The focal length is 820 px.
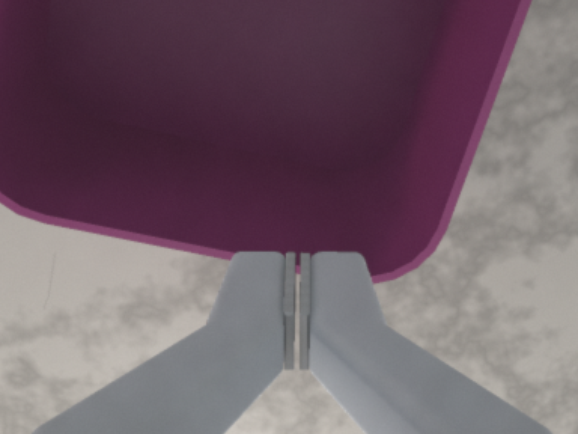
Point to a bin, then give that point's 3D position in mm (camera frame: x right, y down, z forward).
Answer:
(241, 86), at (-15, -41, 261)

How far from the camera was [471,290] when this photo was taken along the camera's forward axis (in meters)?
0.300

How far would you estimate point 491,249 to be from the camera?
293mm

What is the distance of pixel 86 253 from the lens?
0.292 m

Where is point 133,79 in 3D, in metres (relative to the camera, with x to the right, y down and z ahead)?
(-0.049, -0.043, 0.259)

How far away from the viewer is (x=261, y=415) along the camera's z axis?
0.327 metres

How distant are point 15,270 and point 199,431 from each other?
221mm

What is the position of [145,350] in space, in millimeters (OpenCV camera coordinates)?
(-54, 50, 312)

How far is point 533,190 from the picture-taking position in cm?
28.2

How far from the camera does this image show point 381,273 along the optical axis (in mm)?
215

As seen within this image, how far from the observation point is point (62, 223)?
20.7cm

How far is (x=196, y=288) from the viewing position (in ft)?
0.981
